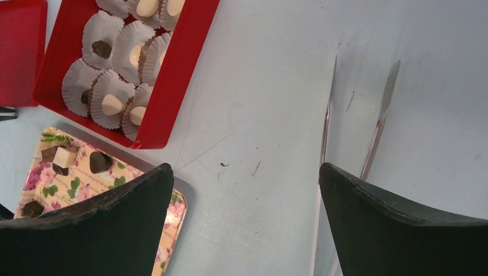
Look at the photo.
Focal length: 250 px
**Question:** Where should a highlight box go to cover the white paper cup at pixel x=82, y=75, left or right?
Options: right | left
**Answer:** left

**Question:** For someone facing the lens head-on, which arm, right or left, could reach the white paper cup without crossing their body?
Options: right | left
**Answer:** right

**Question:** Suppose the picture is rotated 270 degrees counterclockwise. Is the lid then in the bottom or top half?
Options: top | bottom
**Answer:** top

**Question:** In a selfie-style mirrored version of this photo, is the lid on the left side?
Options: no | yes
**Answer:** no

